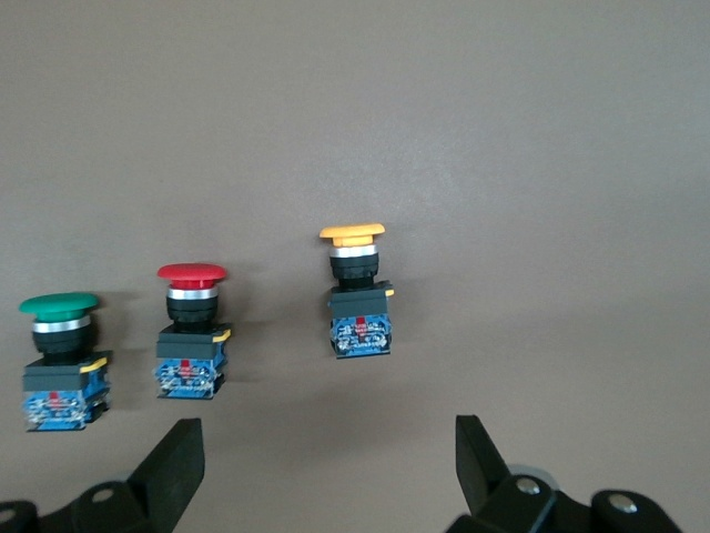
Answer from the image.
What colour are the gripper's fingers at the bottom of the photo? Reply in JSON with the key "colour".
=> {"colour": "black"}
Distance from the yellow button near (355,301) to point (259,442) in mm?
=> 118 mm
Does the yellow button near (355,301) sit beyond the 100 mm mark from the camera? Write 1 for yes and 0 for no.
=> 1
From the camera's point of view, is point (155,132) more than 100 mm away? Write 1 for yes and 0 for no.
=> 1
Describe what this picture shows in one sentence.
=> Three push buttons with different coloured caps rest on a plain grey surface, with two gripper fingers showing at the bottom edge.
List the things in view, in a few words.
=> Three push buttons, two gripper fingers, grey surface
